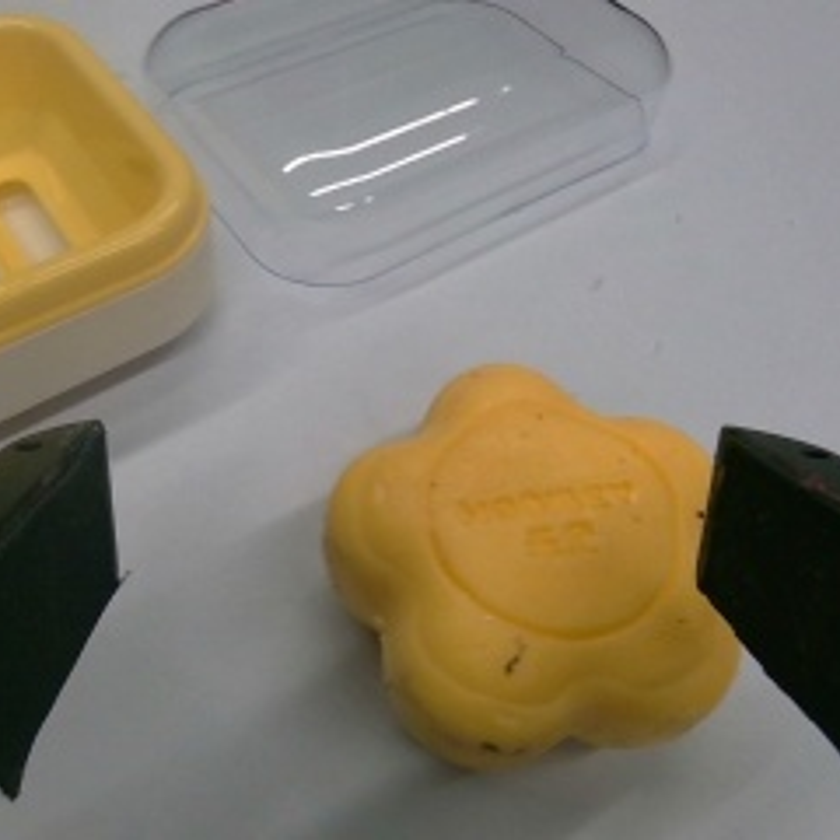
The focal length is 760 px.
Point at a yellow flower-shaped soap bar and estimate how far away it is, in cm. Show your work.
Pixel: (516, 519)
Edge pixels: (497, 369), (554, 743)
Apparent span = √((554 − 497)² + (743 − 369)²) = 378 px
Real span ≈ 5.9 cm
Distance from the camera = focal length × real span ÷ apparent span = 760 × 5.9 ÷ 378 = 11.9 cm
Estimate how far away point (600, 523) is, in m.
0.111
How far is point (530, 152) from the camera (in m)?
0.214
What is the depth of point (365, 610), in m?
0.117
